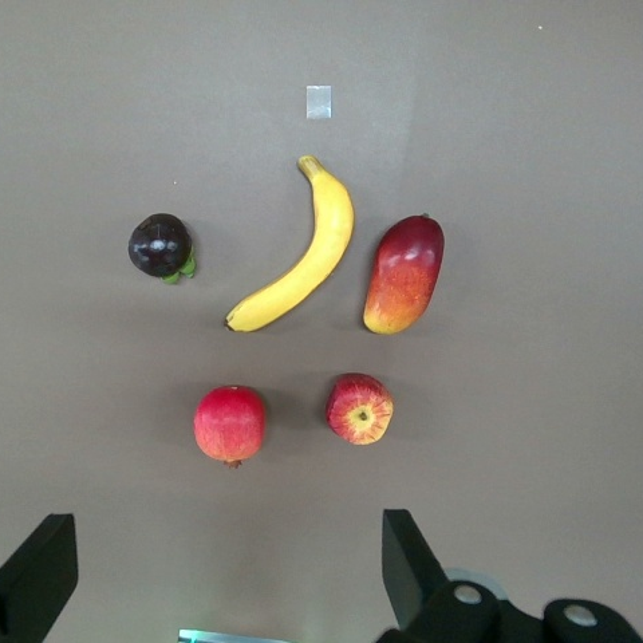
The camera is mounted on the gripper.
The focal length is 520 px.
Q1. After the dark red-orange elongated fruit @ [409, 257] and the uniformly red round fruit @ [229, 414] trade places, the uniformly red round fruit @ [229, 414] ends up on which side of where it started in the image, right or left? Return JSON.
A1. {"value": "right"}

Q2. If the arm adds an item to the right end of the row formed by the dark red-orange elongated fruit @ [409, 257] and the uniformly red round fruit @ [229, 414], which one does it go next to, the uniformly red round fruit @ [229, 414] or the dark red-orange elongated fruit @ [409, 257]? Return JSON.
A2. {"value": "the dark red-orange elongated fruit"}

